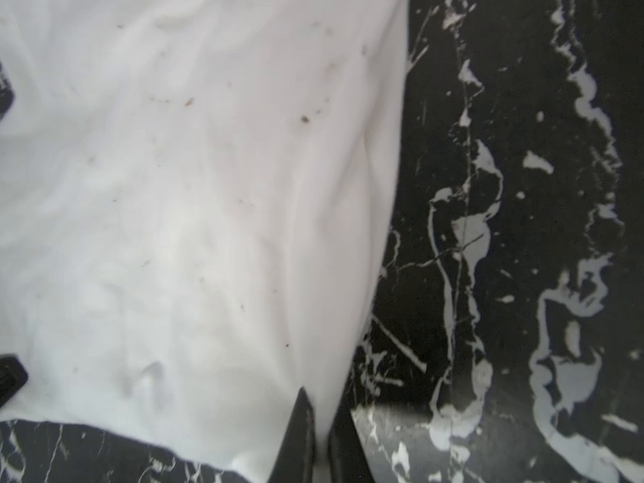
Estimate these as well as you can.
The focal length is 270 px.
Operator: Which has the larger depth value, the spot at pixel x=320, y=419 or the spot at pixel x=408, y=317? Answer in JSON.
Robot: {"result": "spot at pixel x=408, y=317"}
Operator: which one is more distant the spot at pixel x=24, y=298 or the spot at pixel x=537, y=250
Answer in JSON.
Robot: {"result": "spot at pixel x=24, y=298"}
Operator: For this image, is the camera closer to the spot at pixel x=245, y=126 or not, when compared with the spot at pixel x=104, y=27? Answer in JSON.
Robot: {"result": true}
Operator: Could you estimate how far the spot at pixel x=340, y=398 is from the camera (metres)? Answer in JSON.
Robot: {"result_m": 0.091}
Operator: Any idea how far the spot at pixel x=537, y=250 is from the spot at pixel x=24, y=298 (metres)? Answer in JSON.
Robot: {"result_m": 0.270}
